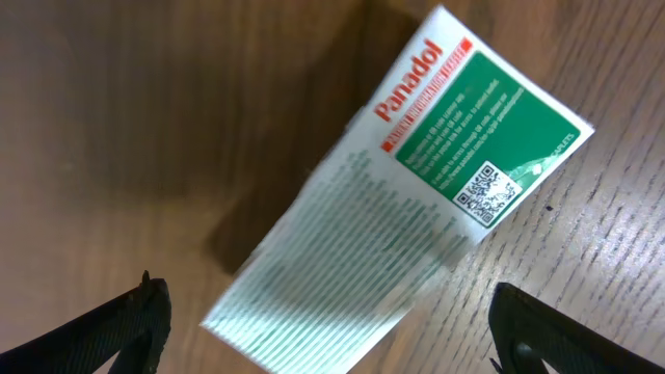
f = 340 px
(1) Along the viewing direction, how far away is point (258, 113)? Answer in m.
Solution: 0.121 m.
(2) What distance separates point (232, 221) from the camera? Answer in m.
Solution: 0.134 m.
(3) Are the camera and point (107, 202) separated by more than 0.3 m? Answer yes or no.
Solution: No.
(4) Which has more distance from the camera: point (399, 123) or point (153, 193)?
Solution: Point (153, 193).
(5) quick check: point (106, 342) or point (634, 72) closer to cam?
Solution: Point (106, 342).
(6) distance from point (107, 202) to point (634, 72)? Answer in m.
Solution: 0.193 m.
